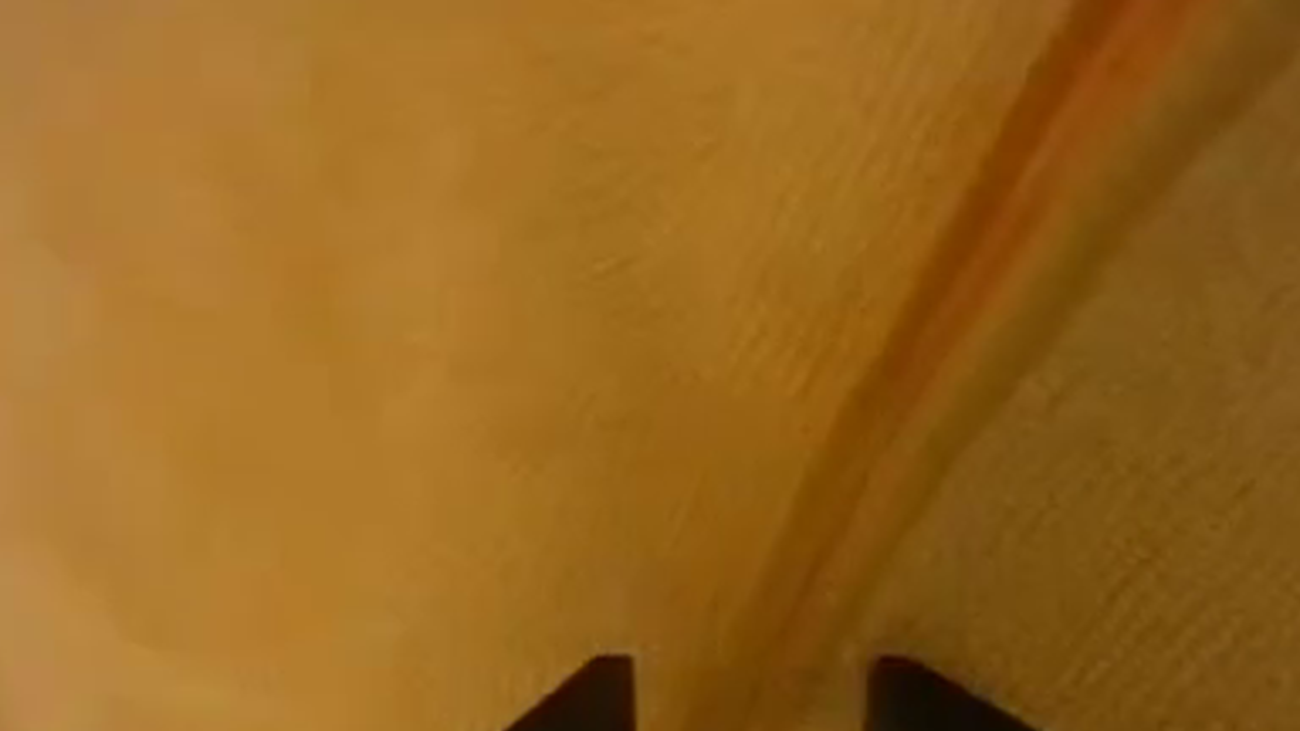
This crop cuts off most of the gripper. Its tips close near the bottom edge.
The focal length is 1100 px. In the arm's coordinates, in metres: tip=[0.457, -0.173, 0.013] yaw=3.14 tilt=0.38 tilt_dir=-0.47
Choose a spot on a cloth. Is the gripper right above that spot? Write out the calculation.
Cloth: at (936, 353)
Where the gripper would land: (804, 679)
Offset right in the image ≈ 0.013 m
Offset up in the image ≈ 0.035 m
Image right, in the arm's axes = (cos(yaw), sin(yaw)) = (cos(3.14), sin(3.14)) = (-1.000, 0.002)
Image up, in the arm's axes = (-sin(yaw), cos(yaw)) = (-0.002, -1.000)
Move = offset right · image right + offset up · image up = 0.013 · (-1.000, 0.002) + 0.035 · (-0.002, -1.000) = (-0.013, -0.035) m
New position = tip + move = (0.457, -0.173) + (-0.013, -0.035) = (0.444, -0.208) m
Distance to move = √((-0.013)² + (-0.035)²) = 0.037 m
Lined up (within 0.02 m)? 0.037 ≥ 0.02, so no
